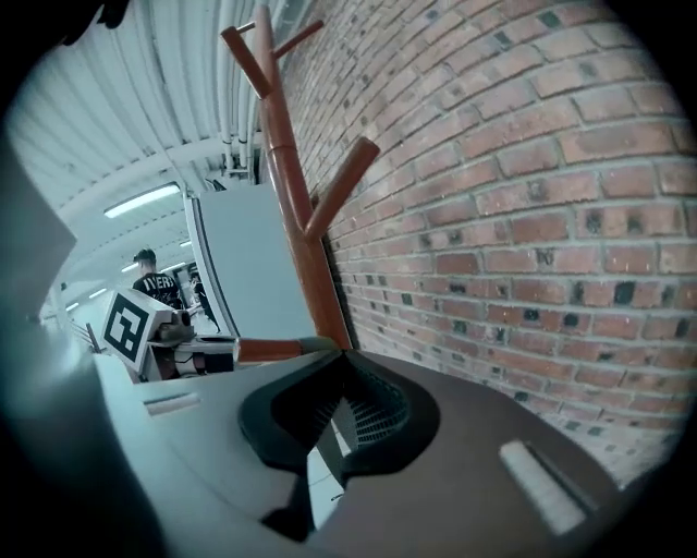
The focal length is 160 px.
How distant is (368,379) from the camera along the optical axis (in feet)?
0.27

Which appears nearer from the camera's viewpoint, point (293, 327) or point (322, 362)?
point (322, 362)

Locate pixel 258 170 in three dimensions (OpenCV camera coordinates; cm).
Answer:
(-144.0, -164.9, 216.5)

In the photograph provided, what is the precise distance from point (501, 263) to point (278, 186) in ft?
1.30

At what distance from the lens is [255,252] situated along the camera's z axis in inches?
24.18

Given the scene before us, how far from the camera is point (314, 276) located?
14.6 centimetres

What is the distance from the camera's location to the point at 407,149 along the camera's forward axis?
34.0cm

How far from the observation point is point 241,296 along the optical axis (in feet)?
1.93

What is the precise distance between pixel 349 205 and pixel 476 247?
1.552 ft

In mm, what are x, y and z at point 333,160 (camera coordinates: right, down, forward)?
(-62, -466, 595)

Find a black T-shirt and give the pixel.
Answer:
(149,284)

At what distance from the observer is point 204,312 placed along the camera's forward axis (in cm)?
229.9

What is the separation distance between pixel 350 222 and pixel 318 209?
1.782ft

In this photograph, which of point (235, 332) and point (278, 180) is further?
point (235, 332)

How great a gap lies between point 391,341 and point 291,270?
1.758ft

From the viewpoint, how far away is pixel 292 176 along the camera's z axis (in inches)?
5.21

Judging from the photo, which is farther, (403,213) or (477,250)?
(403,213)

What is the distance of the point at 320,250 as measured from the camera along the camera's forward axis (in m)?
0.15
